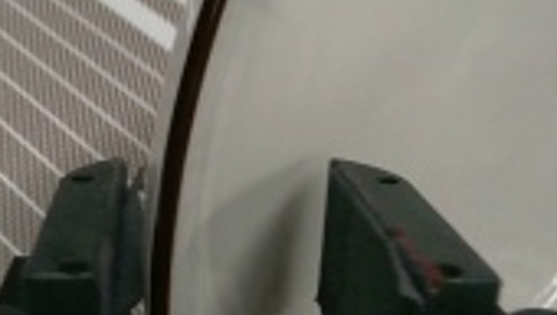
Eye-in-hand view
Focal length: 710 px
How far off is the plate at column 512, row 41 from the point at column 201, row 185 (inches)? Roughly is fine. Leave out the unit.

3

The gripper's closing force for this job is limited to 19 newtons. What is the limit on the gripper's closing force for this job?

The closing force is limited to 19 newtons.

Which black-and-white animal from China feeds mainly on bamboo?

The giant panda feeds mainly on bamboo.

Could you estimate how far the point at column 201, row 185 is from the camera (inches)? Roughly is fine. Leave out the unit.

3

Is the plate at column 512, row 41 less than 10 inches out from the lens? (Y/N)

Y

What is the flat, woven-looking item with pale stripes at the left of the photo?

A striped mat or cloth

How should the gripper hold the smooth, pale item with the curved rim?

Gently but firmly, by its rim

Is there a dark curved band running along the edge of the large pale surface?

Yes, a dark curved band runs along its edge.

